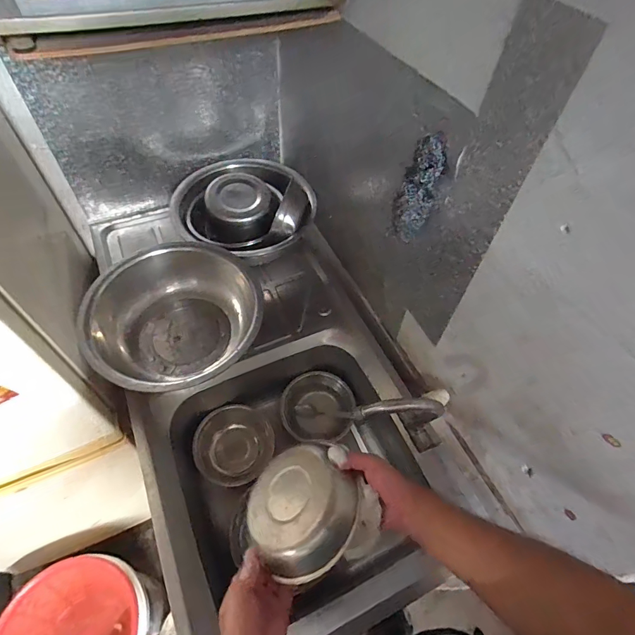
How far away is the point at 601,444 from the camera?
442 mm

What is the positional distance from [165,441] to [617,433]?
0.688 m

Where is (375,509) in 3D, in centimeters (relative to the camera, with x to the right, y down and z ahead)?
(7.4, 24.5, 50.3)

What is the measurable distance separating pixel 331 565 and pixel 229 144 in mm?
999

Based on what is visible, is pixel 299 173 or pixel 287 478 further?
pixel 299 173

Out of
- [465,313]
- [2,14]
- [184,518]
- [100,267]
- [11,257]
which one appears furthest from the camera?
[100,267]

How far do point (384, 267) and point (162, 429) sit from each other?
1.723 feet

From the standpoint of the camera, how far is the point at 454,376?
2.220 feet

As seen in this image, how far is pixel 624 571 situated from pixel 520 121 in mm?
539

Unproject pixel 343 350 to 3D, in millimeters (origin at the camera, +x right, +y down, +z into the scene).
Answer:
(57, 72, 875)

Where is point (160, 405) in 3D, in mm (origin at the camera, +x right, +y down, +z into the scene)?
(-300, 168, 755)

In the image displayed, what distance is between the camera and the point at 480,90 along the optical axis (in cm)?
43.6

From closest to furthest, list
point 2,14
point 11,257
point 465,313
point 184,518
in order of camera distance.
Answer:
point 2,14, point 465,313, point 184,518, point 11,257

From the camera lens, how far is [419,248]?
0.643 meters

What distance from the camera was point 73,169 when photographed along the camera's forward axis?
3.018ft

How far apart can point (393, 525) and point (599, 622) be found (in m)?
0.216

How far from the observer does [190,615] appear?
575mm

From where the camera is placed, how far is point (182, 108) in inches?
36.52

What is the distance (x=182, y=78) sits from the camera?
875 mm

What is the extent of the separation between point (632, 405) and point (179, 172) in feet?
3.474

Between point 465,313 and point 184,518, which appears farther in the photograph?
point 184,518

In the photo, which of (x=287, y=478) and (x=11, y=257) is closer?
(x=287, y=478)

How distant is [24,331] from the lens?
1.680 ft
